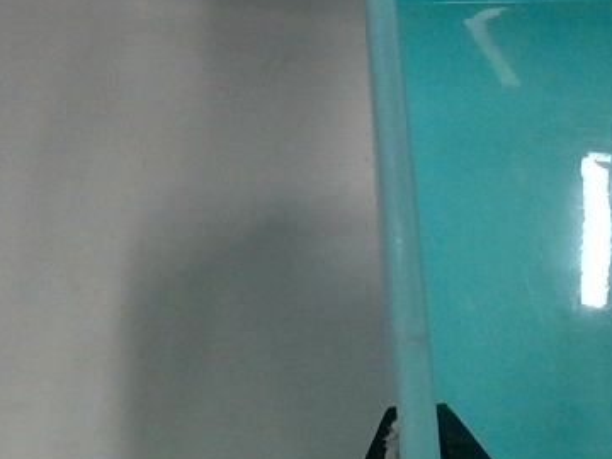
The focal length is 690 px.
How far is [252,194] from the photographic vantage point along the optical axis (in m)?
0.30

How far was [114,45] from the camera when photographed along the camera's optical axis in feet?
1.10

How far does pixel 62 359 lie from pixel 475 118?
0.17m

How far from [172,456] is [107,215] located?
0.341 feet

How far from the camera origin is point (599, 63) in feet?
0.63

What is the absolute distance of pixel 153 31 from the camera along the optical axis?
34.0cm

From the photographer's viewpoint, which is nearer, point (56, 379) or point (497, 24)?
point (497, 24)

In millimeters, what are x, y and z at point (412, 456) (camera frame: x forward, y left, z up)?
(72, -11, -25)

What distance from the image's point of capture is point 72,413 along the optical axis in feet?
0.81

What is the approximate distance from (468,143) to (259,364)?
12.1 cm

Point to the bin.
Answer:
(609, 281)

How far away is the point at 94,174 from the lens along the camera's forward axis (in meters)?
0.30

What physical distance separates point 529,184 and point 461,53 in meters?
0.04

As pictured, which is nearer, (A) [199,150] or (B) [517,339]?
(B) [517,339]

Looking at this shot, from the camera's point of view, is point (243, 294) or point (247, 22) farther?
point (247, 22)

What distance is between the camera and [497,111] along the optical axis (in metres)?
0.19

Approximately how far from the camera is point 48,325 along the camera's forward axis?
0.859ft

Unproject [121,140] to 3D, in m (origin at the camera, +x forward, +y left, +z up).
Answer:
(0.307, 0.080, 0.038)
